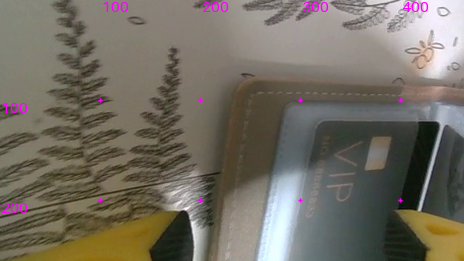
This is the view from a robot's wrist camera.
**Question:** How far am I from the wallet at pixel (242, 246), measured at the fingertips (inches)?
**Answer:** 0.9 inches

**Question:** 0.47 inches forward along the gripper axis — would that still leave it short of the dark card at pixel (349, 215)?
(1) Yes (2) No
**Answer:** 1

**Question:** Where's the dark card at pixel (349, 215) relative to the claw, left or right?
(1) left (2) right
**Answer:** 2

